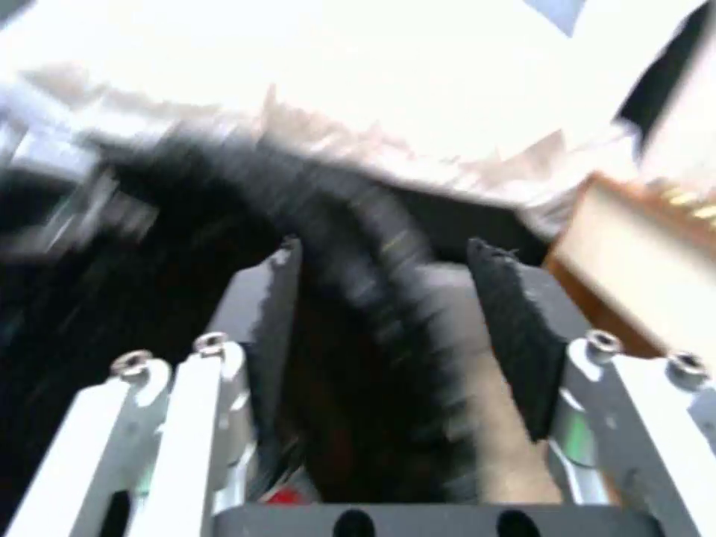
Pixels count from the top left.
Camera distance of the surface at (177, 213)? I need it in mm. Number only.
230
distance from camera to the surface at (540, 494)? I need it in mm. Number only.
711
Which is the more distant of the surface at (287, 136) and the surface at (679, 100)?
surface at (679, 100)
What's the depth to the surface at (664, 109)? I need it in mm. Number only.
994
If you measured straight from the surface at (89, 234) to the surface at (177, 213) with a ruler, what would you get? I need it in mm. Number only.
48
how far away is the surface at (89, 234) from the camera in this shot
I need it in mm. Number only.
194
Depth estimate for the surface at (376, 153), please. I need it in mm. Number only.
662
